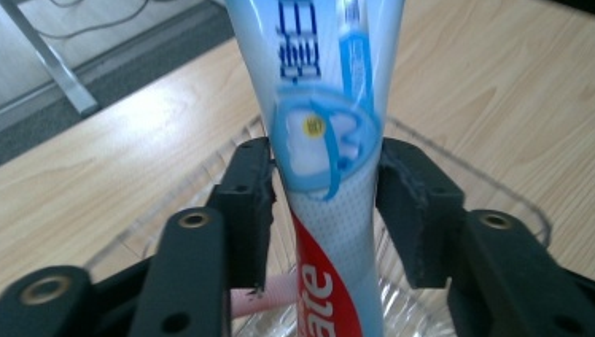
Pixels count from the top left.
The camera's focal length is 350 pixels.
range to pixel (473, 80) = 28 centimetres
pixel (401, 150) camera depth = 9 centimetres
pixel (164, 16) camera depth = 149 centimetres
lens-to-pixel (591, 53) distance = 29 centimetres
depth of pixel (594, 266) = 19 centimetres
